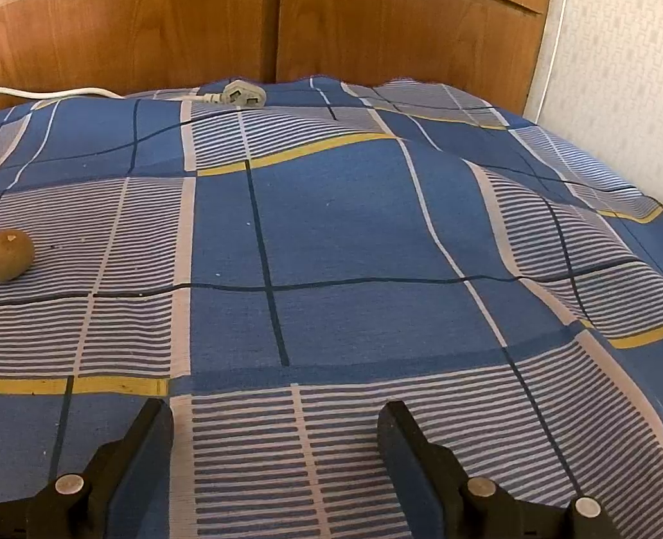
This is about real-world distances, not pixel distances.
Euclidean distance the spot at (98, 330) to the spot at (278, 285): 0.077 m
depth reading for the spot at (311, 315): 0.156 m
the spot at (383, 200) distance to camera: 0.223 m
